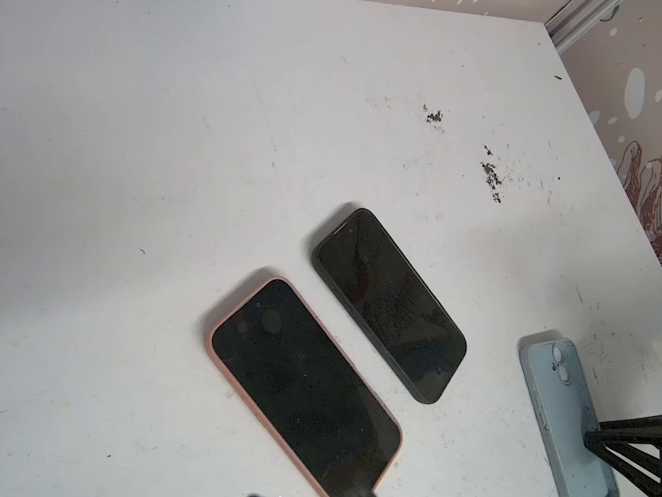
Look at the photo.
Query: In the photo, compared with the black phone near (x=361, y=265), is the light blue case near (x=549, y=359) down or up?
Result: Down
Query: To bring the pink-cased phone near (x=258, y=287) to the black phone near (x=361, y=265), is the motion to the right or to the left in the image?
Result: Right
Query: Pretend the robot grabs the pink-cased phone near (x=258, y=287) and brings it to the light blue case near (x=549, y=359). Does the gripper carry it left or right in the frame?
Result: Right
